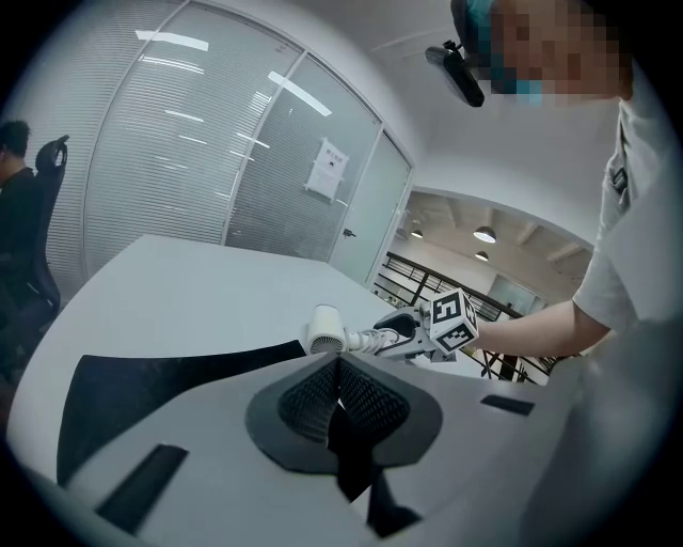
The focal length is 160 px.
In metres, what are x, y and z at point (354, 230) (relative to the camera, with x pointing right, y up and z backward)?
(0.181, 0.509, -1.859)

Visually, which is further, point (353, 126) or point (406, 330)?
point (353, 126)

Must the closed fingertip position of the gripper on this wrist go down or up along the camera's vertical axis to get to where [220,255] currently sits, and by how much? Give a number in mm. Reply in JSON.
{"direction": "up", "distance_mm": 121}

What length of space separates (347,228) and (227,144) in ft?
4.42

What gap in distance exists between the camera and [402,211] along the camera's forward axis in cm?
225.0

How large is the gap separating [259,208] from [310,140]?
709mm

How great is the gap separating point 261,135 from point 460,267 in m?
5.74

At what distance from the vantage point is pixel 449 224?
4090mm

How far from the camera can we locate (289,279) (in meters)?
0.59

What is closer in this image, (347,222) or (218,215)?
(218,215)

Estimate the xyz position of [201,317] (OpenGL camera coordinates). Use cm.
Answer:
(-26.4, -8.5, -24.7)

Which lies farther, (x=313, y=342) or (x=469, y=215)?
(x=469, y=215)

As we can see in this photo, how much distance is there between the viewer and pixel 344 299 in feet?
1.98

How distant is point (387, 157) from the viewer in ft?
5.69

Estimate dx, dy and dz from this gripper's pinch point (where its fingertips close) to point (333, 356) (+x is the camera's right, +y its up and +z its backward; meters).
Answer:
(-0.012, -0.002, 0.010)

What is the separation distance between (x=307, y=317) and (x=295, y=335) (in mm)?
86

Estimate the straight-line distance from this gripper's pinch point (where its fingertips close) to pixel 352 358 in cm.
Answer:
1.2

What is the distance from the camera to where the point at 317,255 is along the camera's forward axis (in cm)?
165.2

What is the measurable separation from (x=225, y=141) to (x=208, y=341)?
1247mm

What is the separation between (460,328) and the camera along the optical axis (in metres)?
0.20

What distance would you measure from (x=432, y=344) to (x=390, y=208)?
7.279ft

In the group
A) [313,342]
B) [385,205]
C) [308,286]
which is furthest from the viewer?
[385,205]

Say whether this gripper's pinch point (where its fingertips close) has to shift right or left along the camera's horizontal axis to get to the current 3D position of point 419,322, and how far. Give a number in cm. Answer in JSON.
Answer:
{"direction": "right", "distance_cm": 15.3}

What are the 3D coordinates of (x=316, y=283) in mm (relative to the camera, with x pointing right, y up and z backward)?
(-95, -42, -656)

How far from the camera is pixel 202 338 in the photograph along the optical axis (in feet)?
0.69

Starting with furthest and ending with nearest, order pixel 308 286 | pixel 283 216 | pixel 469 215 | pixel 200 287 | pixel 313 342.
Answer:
pixel 469 215
pixel 283 216
pixel 308 286
pixel 200 287
pixel 313 342

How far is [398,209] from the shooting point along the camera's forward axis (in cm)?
220.3
